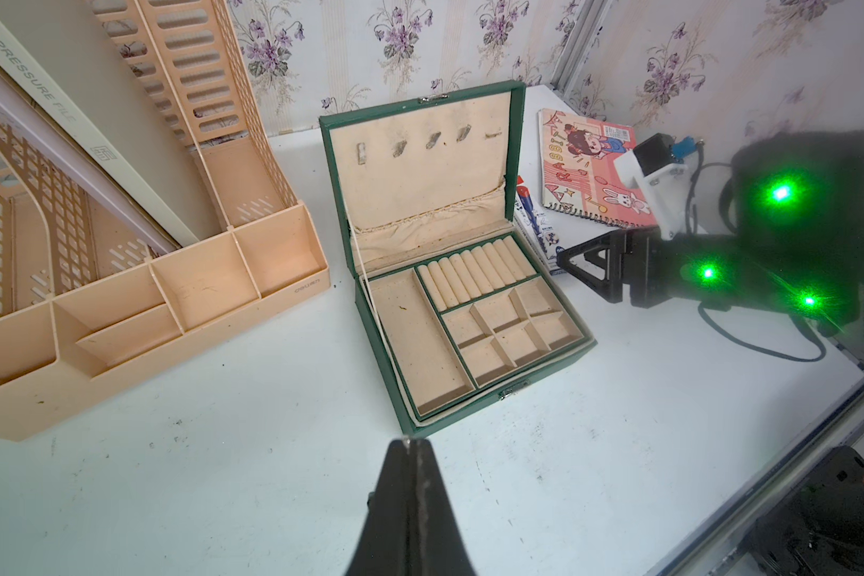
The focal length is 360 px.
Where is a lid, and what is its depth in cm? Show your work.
Pixel: (423, 158)
Endpoints: (420, 98), (449, 246)
Span in the image = √((449 - 420)² + (246 - 98)²) = 151 px
True span ≈ 17.5 cm
Depth = focal length × true span / span in the image = 360 × 17.5 / 151 = 41.7 cm
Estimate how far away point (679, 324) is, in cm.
49.7
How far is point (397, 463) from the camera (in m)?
0.083
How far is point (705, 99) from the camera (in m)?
0.649
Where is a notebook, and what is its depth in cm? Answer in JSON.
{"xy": [582, 144], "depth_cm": 70.4}
